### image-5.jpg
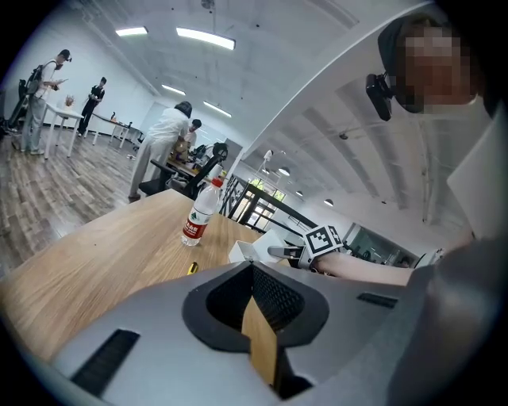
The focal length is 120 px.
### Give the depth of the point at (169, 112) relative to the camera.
1.03 metres.

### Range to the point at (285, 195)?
6.16 metres.

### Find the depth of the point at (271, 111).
3.29 metres.

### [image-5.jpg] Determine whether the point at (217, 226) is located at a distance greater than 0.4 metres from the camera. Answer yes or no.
Yes.

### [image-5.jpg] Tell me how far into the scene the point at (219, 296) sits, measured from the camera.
0.06 metres.

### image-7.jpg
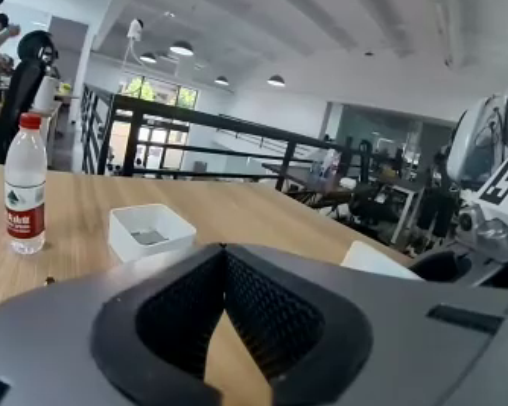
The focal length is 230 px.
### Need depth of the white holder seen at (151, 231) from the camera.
0.48 metres.

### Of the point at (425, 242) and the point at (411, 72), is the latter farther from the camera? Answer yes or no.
Yes.

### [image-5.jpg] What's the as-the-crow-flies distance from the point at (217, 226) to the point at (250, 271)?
0.50 metres.

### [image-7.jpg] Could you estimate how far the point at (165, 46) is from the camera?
4.76 metres.

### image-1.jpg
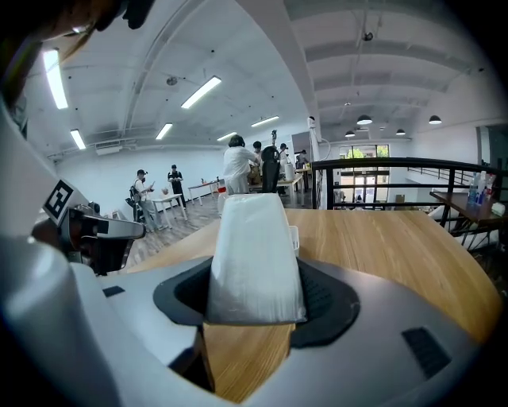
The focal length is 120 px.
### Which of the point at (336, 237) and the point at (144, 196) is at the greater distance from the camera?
The point at (144, 196).

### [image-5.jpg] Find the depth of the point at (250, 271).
0.10 metres.

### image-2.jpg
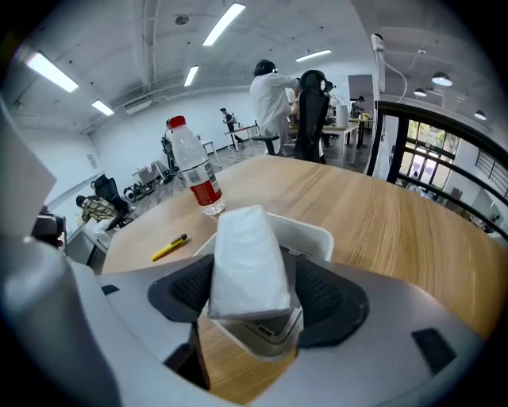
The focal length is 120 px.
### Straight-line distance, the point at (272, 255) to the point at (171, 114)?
5.52 metres.

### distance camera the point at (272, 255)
0.08 metres.

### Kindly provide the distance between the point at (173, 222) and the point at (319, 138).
1.12 metres.

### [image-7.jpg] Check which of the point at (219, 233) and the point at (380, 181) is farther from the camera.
The point at (380, 181).

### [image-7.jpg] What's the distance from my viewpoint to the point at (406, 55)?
4.13 metres.

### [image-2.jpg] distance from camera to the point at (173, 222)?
0.29 metres.

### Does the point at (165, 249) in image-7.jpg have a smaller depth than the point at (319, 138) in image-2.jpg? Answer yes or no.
Yes.

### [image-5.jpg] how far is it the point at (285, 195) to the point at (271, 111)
4.05 metres.

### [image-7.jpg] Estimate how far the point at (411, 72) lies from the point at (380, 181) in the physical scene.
3.51 metres.

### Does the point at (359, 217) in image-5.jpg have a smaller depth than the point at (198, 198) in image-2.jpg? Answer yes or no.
No.

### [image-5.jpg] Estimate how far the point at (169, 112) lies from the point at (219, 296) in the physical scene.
1.75 metres.

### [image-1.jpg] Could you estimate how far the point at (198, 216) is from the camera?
3.24 metres.

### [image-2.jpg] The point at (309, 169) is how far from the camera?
0.36 metres.

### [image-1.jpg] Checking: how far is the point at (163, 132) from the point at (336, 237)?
5.03 metres.

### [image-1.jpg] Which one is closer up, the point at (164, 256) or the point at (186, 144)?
The point at (164, 256).

